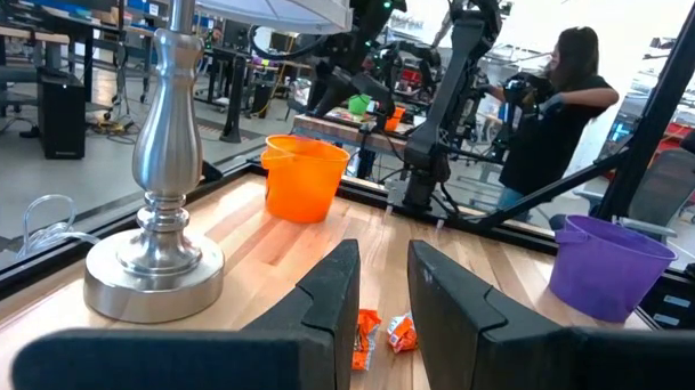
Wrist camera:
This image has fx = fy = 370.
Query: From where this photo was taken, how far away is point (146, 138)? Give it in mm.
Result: Somewhere near 327 millimeters.
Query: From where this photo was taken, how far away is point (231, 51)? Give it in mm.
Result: Somewhere near 4881 millimeters.
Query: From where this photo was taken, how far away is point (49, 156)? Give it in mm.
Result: Somewhere near 3037 millimeters.
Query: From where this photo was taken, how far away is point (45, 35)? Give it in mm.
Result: Somewhere near 3215 millimeters.
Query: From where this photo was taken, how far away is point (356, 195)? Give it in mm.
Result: Somewhere near 814 millimeters.
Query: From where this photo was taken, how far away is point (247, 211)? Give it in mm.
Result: Somewhere near 618 millimeters.
